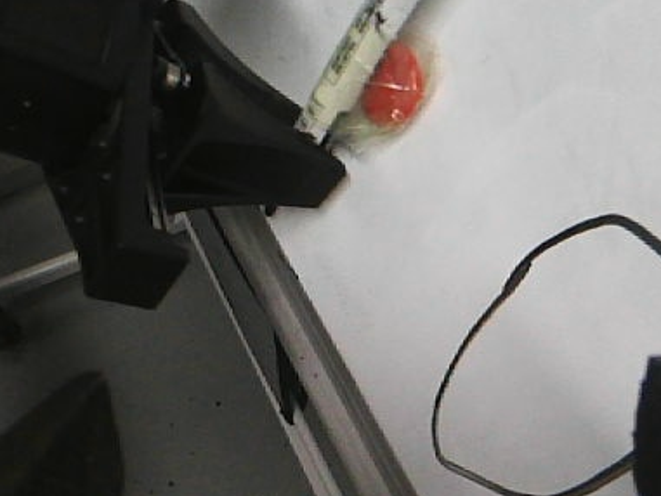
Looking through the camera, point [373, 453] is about 11.5 inches away.
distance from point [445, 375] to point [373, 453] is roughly 1.6 inches
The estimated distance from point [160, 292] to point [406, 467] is 4.1 inches.
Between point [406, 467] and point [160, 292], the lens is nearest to point [160, 292].
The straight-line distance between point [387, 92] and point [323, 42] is 2.0 inches.
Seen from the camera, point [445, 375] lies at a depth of 10.8 inches.
